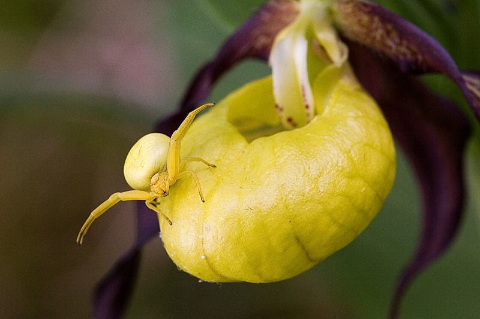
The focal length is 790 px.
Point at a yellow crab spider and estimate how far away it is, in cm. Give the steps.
Pixel: (152, 171)
Edges: (78, 243), (213, 104)
Size in the image = sqrt((213 - 78)^2 + (243 - 104)^2) = 194 px
Actual size ≈ 2.1 cm
Distance from the camera = focal length * actual size / size in the image = 790 * 2.1 / 194 = 8.6 cm
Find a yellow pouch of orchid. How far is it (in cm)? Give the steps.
Pixel: (278, 182)
Edges: (170, 254), (382, 115)
Size in the image = sqrt((382 - 170)^2 + (254 - 115)^2) = 254 px
Actual size ≈ 2.8 cm
Distance from the camera = focal length * actual size / size in the image = 790 * 2.8 / 254 = 8.7 cm
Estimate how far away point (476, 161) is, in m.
0.114
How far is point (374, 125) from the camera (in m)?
0.094
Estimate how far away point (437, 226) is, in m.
0.115
